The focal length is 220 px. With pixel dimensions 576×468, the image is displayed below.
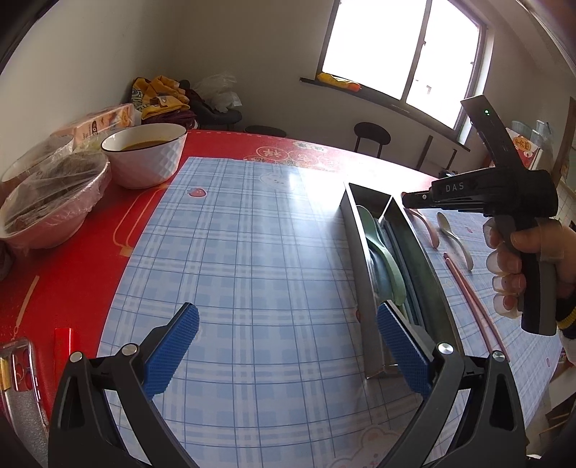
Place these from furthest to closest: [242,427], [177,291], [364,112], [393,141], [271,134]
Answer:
[393,141] → [364,112] → [271,134] → [177,291] → [242,427]

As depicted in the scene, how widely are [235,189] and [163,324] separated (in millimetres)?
228

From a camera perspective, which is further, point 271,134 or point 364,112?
point 364,112

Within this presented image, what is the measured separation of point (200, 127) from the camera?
86.3cm

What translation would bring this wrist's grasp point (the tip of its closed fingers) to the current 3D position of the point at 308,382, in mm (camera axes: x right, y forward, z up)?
(17, 12, -74)

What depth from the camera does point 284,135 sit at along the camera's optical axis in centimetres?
109.4

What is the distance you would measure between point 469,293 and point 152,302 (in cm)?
41.3

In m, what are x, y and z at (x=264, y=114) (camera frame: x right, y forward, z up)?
(-0.127, 1.127, 0.717)

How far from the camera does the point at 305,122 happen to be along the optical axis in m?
1.19

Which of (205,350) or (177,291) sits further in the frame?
(177,291)

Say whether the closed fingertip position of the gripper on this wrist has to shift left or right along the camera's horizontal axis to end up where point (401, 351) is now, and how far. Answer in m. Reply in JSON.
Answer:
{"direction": "right", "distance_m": 0.049}

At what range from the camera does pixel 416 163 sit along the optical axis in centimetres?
142.9

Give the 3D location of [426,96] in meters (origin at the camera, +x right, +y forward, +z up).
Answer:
(1.092, 1.196, 1.115)

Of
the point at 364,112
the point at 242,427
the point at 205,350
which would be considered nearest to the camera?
the point at 242,427

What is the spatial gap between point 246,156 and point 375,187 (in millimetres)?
284

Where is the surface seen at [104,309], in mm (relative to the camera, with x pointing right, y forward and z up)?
(-163, 141, -63)

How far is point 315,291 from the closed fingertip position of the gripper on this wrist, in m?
0.09

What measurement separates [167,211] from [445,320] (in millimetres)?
343

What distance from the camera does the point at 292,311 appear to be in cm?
19.0

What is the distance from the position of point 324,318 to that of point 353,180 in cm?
34.3

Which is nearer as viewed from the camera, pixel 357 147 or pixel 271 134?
pixel 271 134

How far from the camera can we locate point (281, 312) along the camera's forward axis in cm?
18.7

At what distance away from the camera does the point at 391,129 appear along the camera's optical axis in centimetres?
125.2

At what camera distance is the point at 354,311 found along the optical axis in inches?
7.94

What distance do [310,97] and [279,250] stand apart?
1.20m

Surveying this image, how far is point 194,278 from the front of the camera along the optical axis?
0.639 feet

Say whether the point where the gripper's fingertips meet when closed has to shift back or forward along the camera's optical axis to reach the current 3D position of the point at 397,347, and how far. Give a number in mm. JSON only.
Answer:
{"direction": "back", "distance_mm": 51}
